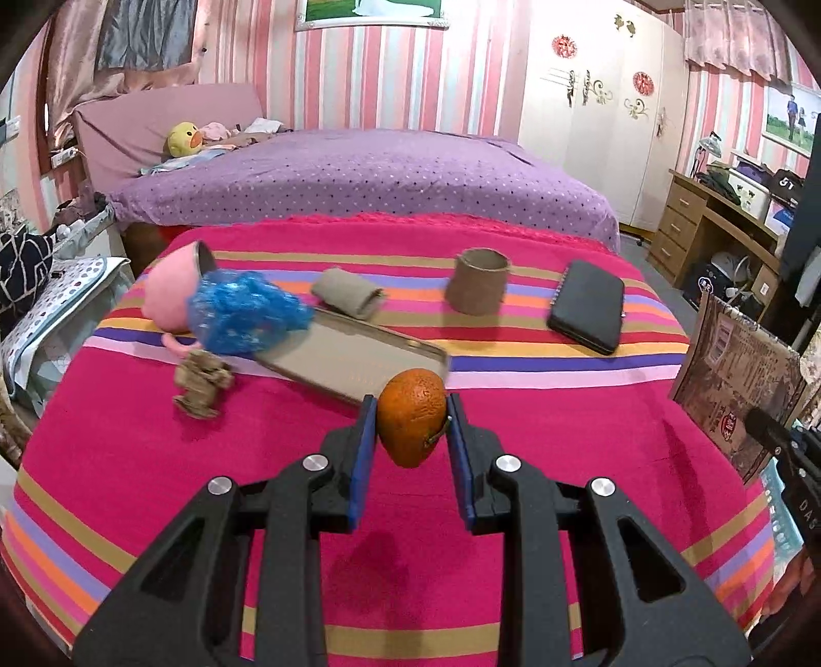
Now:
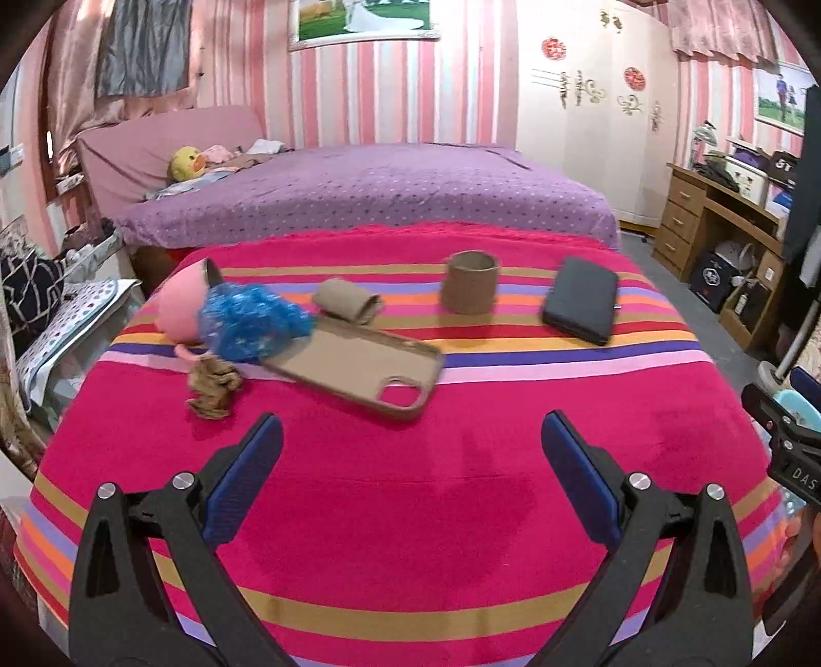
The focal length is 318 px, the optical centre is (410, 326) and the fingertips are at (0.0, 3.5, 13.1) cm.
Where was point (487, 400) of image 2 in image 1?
[494, 408]
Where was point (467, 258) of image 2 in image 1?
[478, 256]
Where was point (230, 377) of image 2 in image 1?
[220, 374]
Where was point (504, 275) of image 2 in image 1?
[511, 275]
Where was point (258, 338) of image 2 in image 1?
[252, 331]
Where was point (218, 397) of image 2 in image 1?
[208, 394]
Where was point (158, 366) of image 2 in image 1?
[145, 355]
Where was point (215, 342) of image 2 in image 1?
[206, 334]
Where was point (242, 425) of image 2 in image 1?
[234, 426]
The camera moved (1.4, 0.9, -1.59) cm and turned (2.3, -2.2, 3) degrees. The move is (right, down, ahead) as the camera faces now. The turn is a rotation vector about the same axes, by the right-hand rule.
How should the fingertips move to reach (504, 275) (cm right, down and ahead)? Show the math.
Same point in image 1: (511, 275)
Lens distortion: too large to triangulate
Depth by eye: about 35.8 cm
Right of the camera: about 11.0 cm
Down from the camera: about -5.9 cm
From the fingertips = (right, down, depth) - fingertips = (11.0, -5.9, 35.8) - (0.0, 3.5, 13.1) = (11.0, -9.4, 22.7) cm
If I closed now, would that point be between the fingertips? no
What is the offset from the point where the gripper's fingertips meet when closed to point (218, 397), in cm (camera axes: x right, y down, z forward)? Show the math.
Same point in image 1: (208, 394)
Lens distortion: too large to triangulate
Depth by eye: about 19.6 cm
Right of the camera: about -13.9 cm
Down from the camera: about 5.1 cm
From the fingertips = (right, down, depth) - fingertips = (-13.9, 5.1, 19.6) - (0.0, 3.5, 13.1) = (-13.9, 1.6, 6.5) cm
If I closed now, would that point be between the fingertips? no
